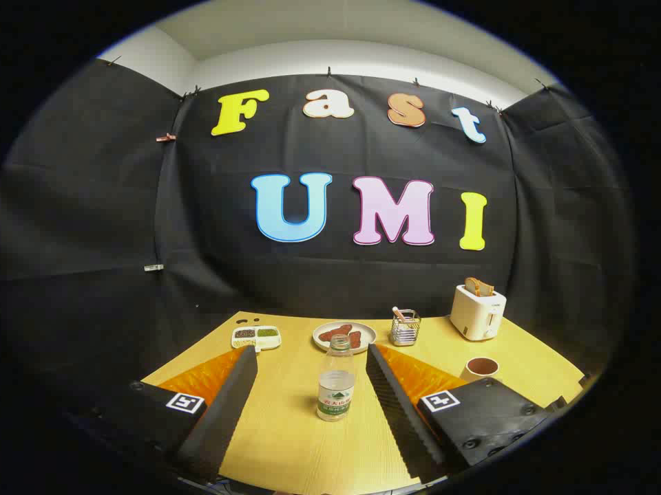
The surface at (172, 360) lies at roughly 40.2 cm from the camera.
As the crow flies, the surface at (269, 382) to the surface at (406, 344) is 41.1 cm.
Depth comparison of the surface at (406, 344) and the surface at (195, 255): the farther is the surface at (195, 255).
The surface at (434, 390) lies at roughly 7.7 cm from the camera.
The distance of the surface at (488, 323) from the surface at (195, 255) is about 114.3 cm.
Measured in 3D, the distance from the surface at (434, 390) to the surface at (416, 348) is 60.7 cm.
